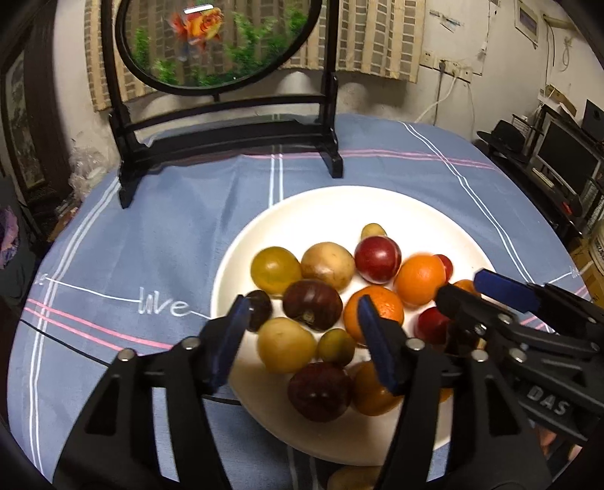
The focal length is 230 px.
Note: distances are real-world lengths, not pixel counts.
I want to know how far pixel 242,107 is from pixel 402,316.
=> Approximately 13.1 in.
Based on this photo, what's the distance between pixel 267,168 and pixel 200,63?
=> Approximately 7.8 in.
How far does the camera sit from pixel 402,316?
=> Approximately 5.8 in.
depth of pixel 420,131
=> Approximately 17.7 in.
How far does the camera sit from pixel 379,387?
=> Approximately 4.4 in.
